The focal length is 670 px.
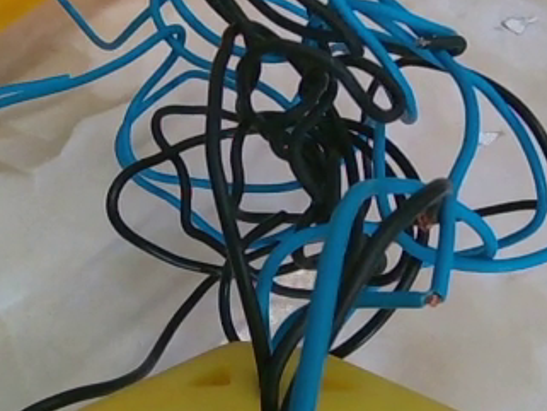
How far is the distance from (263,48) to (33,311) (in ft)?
0.277

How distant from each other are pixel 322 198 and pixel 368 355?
0.249 ft

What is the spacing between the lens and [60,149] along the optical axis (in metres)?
0.161

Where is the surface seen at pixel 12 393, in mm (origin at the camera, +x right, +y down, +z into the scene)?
(-53, 38, 139)

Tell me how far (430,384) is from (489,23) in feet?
0.407

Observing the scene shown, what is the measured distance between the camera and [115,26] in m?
0.179

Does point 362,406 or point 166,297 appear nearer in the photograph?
point 362,406

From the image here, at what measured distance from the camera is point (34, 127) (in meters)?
0.161

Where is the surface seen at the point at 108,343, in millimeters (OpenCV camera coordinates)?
(-36, 30, 148)

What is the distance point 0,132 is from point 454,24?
0.145 m

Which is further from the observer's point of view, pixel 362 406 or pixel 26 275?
pixel 26 275

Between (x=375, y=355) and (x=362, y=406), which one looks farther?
(x=375, y=355)

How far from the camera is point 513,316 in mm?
182

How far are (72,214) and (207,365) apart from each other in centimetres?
8.3

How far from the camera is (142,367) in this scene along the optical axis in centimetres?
14.8

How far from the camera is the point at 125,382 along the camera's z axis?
0.478ft

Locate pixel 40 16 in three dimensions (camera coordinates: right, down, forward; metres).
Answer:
(-0.062, -0.050, 0.173)

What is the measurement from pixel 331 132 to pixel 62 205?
0.082m

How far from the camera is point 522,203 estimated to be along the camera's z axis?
190 millimetres

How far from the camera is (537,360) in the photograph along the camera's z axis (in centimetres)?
17.9

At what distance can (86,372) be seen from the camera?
14.5cm
